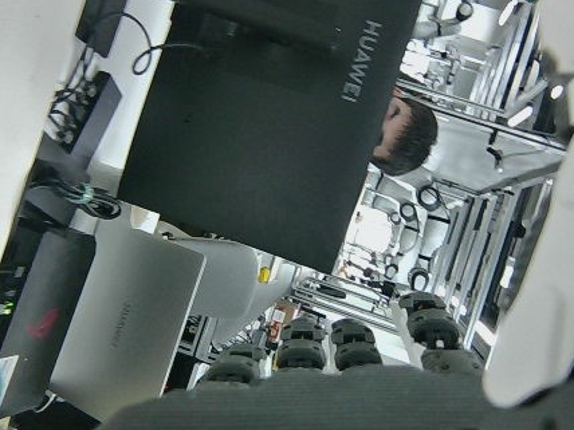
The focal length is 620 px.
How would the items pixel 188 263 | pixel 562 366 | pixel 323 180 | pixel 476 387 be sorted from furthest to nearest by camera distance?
pixel 188 263
pixel 323 180
pixel 476 387
pixel 562 366

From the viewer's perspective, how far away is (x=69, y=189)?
78.7 cm

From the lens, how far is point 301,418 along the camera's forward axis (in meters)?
0.098

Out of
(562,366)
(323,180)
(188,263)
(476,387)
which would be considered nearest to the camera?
(562,366)

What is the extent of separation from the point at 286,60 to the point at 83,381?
600mm

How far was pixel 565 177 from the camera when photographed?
9.8 centimetres

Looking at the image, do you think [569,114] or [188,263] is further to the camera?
[188,263]

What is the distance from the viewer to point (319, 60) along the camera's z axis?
31.14 inches

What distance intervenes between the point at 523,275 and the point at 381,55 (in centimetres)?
71.0

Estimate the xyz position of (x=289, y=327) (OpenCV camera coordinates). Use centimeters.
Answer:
(0.1, 3.4, 19.0)

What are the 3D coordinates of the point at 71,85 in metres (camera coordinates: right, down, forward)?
(-0.285, -0.172, 0.836)

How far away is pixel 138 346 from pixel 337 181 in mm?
437

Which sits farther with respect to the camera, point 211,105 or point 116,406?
point 116,406

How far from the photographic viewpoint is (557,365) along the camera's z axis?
3.49 inches

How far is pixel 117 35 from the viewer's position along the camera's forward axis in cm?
91.8

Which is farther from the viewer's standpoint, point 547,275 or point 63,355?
point 63,355

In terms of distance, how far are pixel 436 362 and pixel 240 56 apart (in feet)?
2.277

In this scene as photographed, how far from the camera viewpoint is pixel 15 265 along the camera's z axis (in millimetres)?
766

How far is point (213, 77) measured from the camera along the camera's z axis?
0.828 metres

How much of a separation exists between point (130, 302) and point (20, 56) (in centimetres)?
49.2

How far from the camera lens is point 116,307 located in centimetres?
100.2

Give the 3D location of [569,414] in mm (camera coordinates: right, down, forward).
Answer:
(37, 26, 80)

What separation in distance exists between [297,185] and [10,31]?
361 mm
